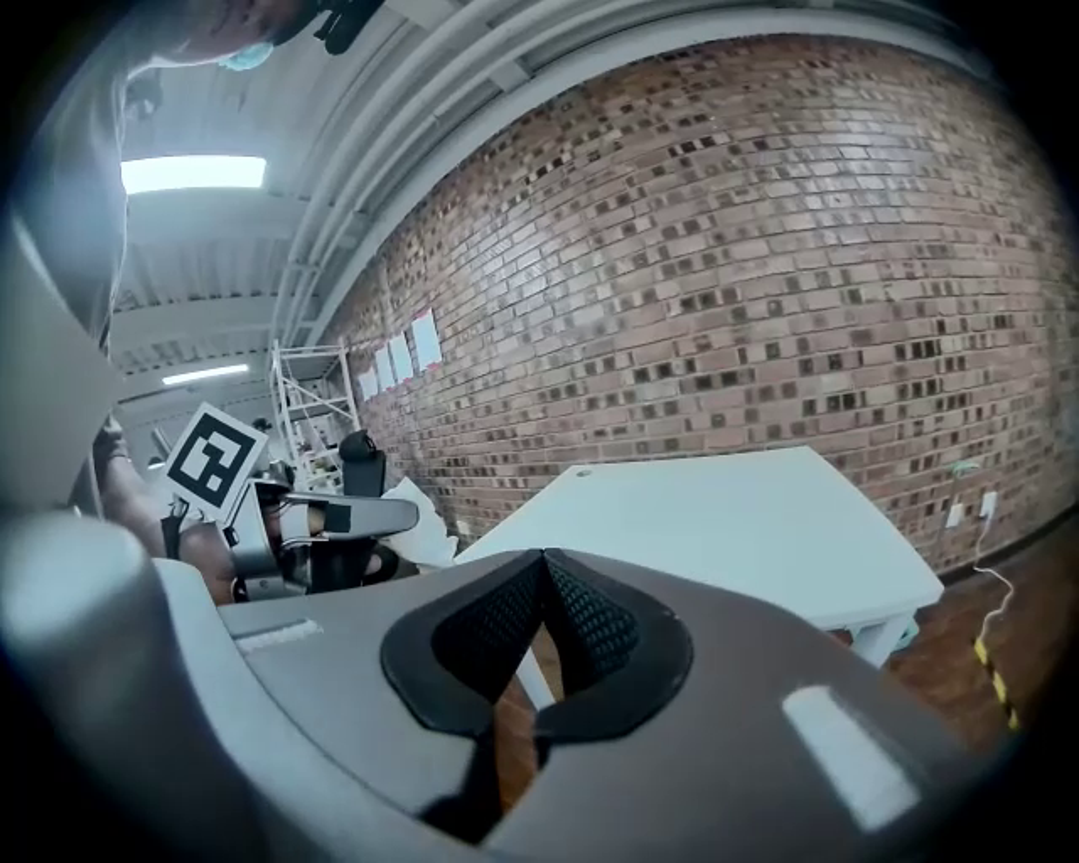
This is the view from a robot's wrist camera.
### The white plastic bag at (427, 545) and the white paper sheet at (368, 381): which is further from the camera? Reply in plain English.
The white paper sheet lies farther out.

